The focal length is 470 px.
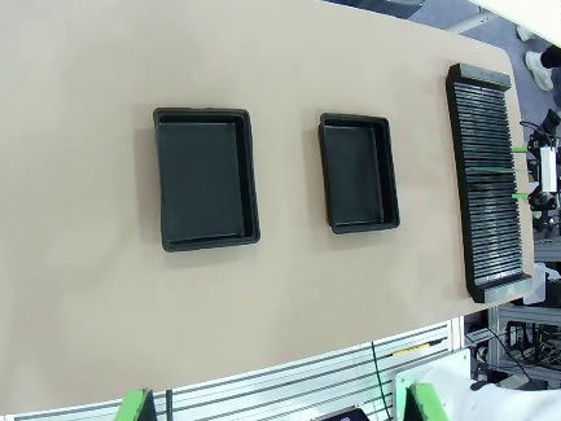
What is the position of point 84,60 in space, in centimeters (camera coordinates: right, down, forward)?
(-26.4, -20.9, 58.0)

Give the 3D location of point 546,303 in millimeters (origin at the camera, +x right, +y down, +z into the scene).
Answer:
(1276, 422, 1967)

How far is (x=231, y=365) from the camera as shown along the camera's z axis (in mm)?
649

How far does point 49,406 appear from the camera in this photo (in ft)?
1.720

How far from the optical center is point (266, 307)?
0.681 metres

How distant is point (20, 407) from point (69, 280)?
0.184 metres

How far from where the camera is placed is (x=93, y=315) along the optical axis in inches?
22.27

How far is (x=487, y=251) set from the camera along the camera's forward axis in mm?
893

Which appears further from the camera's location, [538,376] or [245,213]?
[538,376]

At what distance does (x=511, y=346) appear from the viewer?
207.2 centimetres

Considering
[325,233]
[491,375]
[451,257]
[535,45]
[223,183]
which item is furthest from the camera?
[535,45]

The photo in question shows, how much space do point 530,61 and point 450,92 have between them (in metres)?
2.175

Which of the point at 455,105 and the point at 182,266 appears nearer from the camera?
the point at 182,266

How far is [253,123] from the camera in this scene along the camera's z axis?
2.270 feet

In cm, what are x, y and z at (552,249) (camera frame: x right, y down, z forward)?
(116.3, 14.4, 176.7)

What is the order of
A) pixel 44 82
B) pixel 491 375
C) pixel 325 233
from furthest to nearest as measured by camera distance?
1. pixel 491 375
2. pixel 325 233
3. pixel 44 82

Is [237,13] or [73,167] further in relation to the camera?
[237,13]

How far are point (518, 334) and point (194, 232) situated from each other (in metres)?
2.044

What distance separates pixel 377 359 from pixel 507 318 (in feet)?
4.480

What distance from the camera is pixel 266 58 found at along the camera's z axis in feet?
2.327

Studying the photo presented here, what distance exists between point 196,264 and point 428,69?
59.4 cm

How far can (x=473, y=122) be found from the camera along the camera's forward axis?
2.956 feet

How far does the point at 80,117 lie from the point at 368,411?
794 millimetres
